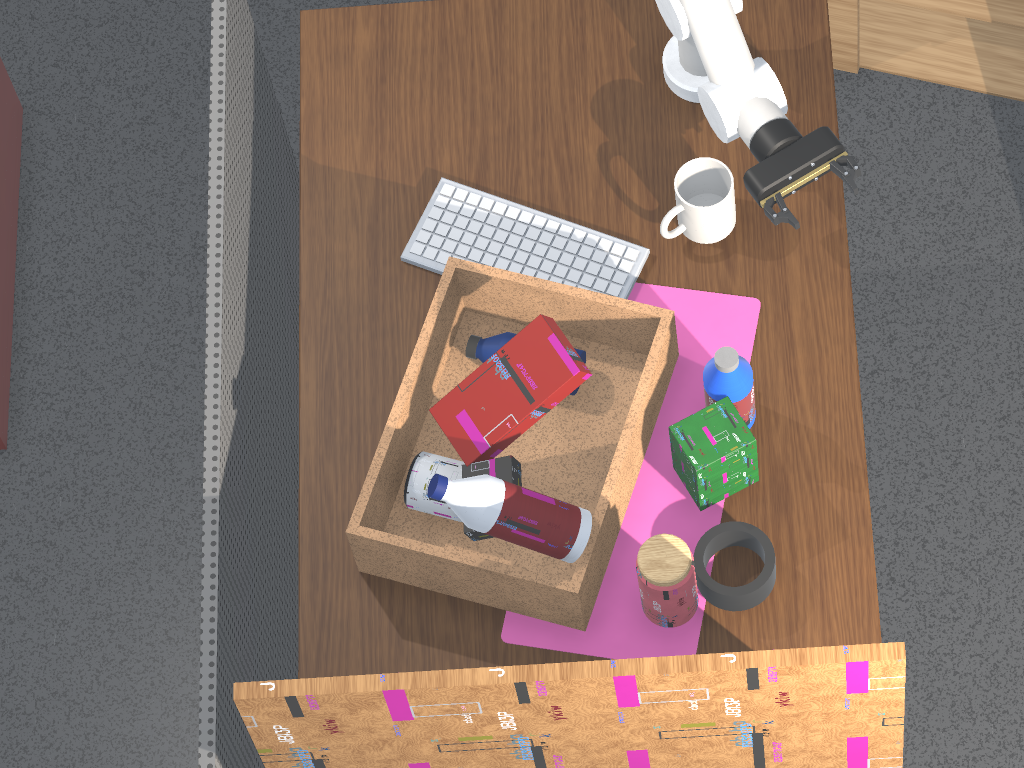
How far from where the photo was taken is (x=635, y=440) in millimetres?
4075

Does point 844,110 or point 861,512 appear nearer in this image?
point 861,512

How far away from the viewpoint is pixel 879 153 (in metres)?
5.403

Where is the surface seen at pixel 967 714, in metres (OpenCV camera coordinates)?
(0.687, 0.499, 4.949)

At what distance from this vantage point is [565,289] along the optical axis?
13.596 feet

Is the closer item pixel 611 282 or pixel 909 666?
pixel 611 282

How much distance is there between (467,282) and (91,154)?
1519 mm

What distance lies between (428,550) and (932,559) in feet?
4.295

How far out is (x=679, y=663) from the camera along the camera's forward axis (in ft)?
11.819

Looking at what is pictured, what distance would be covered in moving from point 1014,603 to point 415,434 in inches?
49.44

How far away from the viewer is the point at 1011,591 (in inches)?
198.12

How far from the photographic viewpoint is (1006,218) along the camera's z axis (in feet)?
17.472

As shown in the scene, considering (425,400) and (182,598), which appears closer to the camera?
(425,400)

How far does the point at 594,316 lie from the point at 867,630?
1.741 ft

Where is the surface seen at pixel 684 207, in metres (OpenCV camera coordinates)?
(0.222, -0.228, 4.229)

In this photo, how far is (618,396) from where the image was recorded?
13.779ft

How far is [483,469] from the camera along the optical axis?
404.9 cm
